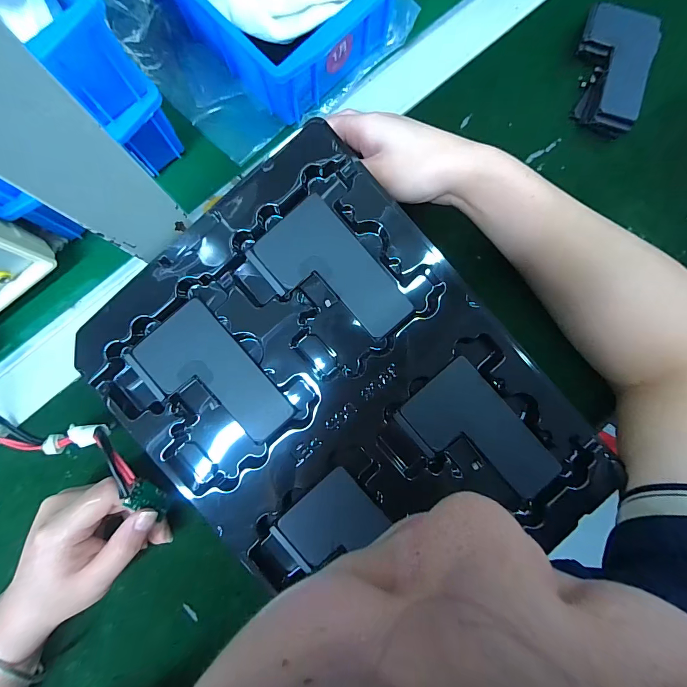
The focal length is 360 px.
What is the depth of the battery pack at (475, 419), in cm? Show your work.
Endpoints: (430, 380), (534, 498)
Physical size ≈ 9.9 cm
Size in the image = √((534 - 430)² + (498 - 380)²) = 157 px
Depth = focal length × physical size / size in the image = 360 × 9.9 / 157 = 22.7 cm
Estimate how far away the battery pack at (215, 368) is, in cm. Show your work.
Endpoints: (160, 326), (263, 443)
Physical size ≈ 9.6 cm
Size in the image = √((263 - 160)² + (443 - 326)²) = 156 px
Depth = focal length × physical size / size in the image = 360 × 9.6 / 156 = 22.2 cm
